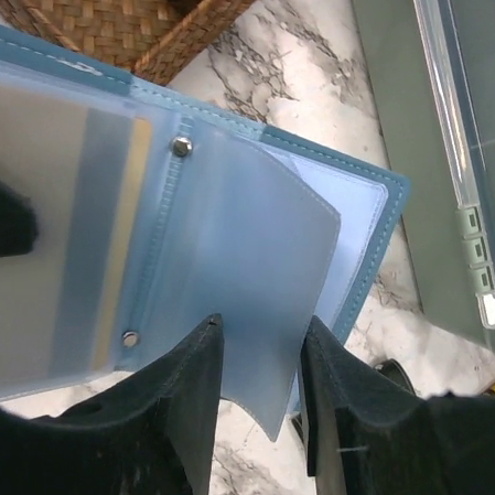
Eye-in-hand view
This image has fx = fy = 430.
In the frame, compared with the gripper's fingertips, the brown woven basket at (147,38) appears higher.
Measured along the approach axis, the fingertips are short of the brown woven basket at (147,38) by 0.250 metres.
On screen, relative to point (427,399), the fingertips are higher.
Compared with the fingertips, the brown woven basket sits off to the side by 0.090 metres to the left.
